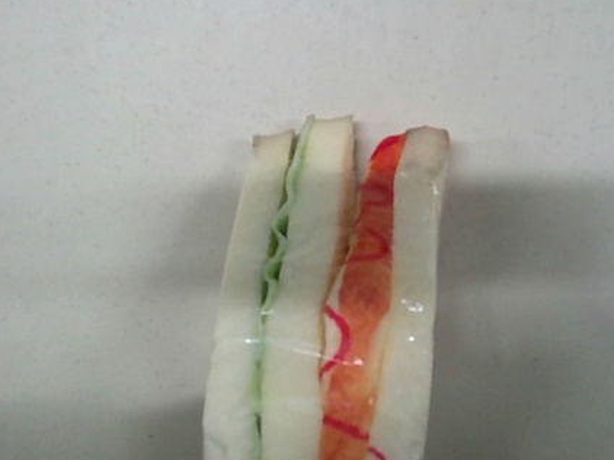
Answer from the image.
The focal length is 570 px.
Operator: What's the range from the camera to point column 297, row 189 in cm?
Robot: Point column 297, row 189 sits about 13.0cm away.
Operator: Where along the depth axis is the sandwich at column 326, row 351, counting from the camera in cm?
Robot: Somewhere near 10.7cm.
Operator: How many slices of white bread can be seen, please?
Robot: Three slices
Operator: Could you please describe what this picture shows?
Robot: A sandwich with white bread and green and orange-red fillings, wrapped in clear plastic, lies on a plain pale surface.
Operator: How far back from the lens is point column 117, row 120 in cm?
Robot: Roughly 16.4cm.
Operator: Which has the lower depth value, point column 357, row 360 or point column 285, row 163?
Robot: Going with point column 357, row 360.
